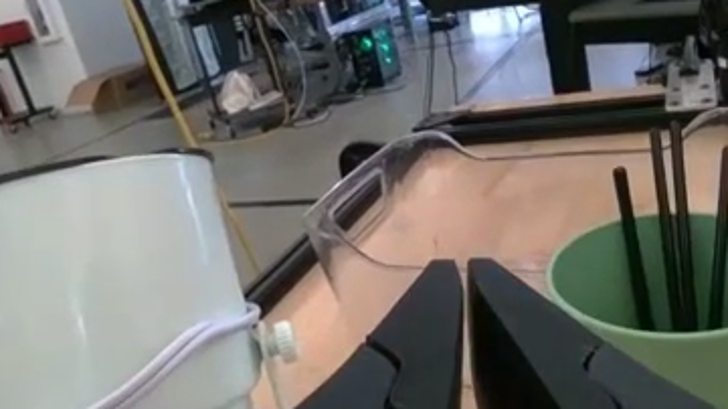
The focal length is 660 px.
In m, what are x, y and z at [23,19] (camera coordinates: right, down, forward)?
(-2.678, -1.459, 5.178)

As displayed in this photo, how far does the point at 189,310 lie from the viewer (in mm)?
227

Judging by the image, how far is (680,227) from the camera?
25.0cm

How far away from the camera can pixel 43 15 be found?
5.201 m

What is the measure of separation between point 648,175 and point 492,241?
16.9 cm

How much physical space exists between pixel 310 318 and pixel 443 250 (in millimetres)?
127

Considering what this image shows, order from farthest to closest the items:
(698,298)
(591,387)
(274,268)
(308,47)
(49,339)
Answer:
(308,47), (274,268), (698,298), (49,339), (591,387)

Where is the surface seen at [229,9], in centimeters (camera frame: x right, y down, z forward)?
(-94.0, -137.1, 456.9)

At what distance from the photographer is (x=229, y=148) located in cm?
445.1

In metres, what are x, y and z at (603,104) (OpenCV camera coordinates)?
(0.285, -0.119, 0.759)

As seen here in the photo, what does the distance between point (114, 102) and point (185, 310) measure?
560.9cm

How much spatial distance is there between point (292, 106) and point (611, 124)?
4.092m

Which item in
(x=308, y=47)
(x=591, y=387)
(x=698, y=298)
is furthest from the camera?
(x=308, y=47)

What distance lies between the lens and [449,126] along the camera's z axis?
0.817 m

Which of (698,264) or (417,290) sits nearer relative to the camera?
(417,290)

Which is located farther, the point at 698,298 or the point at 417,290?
the point at 698,298

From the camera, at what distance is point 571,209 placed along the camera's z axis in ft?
1.835

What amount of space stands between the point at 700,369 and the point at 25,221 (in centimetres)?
20.9

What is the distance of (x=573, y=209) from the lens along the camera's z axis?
55.8 centimetres

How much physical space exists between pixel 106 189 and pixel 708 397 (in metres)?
0.198

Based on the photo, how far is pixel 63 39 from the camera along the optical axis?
17.175 feet

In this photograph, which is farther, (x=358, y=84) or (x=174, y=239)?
(x=358, y=84)

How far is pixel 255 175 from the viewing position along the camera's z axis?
148.12 inches
